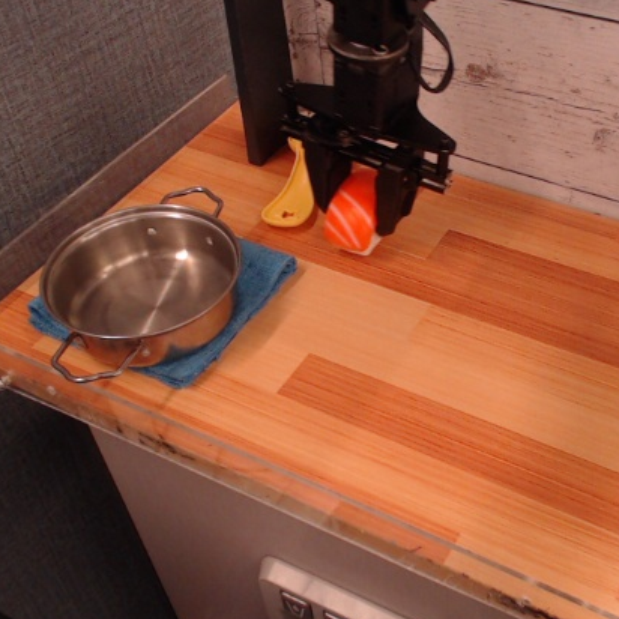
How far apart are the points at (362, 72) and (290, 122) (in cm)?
7.0
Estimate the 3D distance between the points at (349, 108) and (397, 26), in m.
0.050
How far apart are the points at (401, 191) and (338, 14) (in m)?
0.097
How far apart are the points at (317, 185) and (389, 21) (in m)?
0.114
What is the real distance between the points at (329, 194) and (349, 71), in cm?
8.9
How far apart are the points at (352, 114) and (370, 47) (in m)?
0.042
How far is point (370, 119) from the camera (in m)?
0.464
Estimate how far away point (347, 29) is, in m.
0.434
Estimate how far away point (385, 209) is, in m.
0.497
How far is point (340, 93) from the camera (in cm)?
46.2
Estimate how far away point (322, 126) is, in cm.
49.1
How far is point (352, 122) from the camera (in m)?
0.471
